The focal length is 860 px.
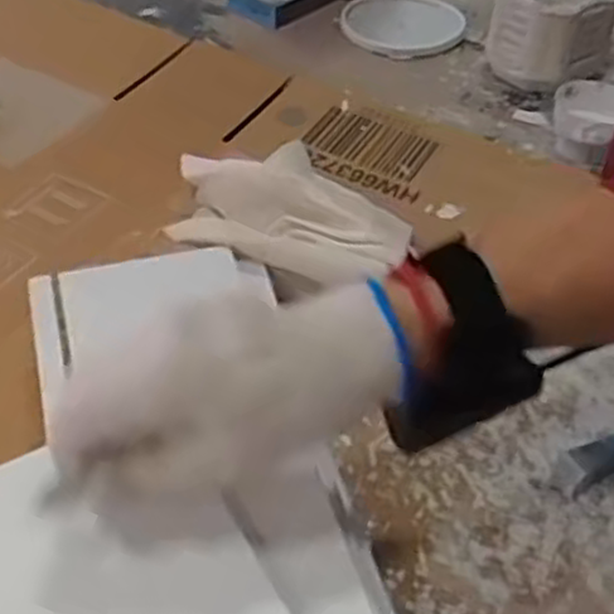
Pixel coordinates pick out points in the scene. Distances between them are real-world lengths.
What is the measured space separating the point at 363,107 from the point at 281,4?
0.706 ft

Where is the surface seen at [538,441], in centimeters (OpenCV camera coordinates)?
(13.3, 7.6, 50.7)

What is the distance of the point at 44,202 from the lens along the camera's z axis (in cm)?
63.2

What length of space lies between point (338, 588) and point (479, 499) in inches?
5.24

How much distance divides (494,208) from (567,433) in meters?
0.196

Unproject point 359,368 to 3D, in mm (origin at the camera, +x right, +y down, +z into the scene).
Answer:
(21, 24, 345)

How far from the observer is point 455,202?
25.23 inches

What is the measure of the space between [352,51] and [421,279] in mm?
539

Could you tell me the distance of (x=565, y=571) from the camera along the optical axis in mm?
450

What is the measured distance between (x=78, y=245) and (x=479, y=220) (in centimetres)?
29.2

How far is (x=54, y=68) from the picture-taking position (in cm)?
85.3

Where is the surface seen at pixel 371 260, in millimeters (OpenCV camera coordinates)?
(38, -28, 511)

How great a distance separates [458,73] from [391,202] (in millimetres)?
229

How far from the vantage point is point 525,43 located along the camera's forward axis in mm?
753

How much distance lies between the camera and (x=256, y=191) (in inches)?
22.74

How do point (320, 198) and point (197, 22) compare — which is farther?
point (197, 22)

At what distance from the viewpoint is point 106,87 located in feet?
2.818

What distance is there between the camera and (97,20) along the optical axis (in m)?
0.819

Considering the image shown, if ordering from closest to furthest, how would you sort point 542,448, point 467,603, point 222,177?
point 467,603, point 542,448, point 222,177

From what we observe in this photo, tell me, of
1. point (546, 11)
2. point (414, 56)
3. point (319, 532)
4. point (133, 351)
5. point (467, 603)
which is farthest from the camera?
point (414, 56)

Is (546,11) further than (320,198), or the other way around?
(546,11)

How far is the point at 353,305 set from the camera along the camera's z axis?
1.142 ft

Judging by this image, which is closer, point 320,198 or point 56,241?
point 320,198
